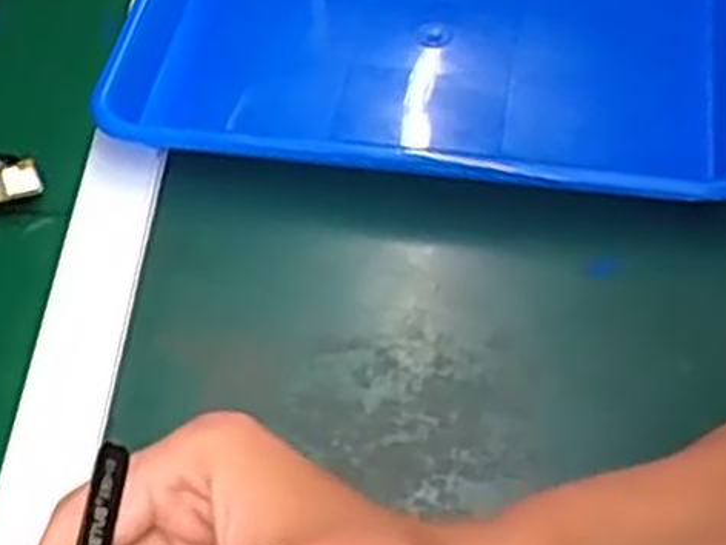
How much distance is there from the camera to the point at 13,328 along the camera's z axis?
23.13 inches

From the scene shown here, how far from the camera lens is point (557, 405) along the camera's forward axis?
50.6 cm

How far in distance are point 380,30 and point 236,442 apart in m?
0.384

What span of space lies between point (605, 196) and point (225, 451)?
1.007 ft

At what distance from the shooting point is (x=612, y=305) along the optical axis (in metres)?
0.534

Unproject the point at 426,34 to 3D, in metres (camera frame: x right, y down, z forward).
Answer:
(0.035, -0.133, 0.666)

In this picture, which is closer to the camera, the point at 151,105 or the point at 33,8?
the point at 151,105

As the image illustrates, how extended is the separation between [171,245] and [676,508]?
11.50 inches

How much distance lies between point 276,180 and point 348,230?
0.048m

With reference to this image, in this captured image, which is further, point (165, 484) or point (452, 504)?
point (452, 504)

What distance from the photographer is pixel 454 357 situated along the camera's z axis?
522mm

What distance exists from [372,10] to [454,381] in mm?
251

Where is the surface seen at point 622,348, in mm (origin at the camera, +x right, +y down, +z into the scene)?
(113, 34, 521)

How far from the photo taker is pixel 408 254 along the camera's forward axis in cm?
57.3

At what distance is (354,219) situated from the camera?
593 mm

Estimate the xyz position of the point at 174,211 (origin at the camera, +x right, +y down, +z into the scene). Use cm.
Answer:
(-9.5, -3.1, 58.8)

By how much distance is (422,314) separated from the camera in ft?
1.771

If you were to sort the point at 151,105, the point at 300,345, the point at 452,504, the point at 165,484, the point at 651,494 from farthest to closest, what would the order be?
the point at 151,105 > the point at 300,345 > the point at 452,504 > the point at 651,494 > the point at 165,484

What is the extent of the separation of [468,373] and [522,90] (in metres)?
0.187

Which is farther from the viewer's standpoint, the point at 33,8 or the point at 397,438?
the point at 33,8

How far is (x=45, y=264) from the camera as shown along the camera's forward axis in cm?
59.3

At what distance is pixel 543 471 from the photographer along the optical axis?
19.27 inches

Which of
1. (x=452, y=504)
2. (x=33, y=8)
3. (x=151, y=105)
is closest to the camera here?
(x=452, y=504)
